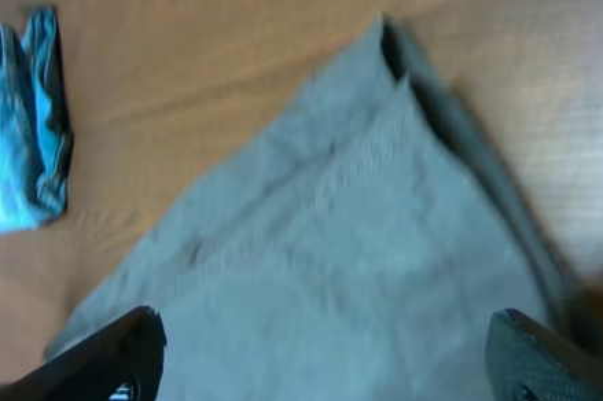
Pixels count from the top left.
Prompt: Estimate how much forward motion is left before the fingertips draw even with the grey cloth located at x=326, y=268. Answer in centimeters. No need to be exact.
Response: 12

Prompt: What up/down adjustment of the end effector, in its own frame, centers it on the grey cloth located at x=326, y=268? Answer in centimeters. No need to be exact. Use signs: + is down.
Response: 8

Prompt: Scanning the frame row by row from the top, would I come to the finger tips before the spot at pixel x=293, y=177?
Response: no

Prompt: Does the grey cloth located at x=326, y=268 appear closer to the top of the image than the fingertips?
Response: yes

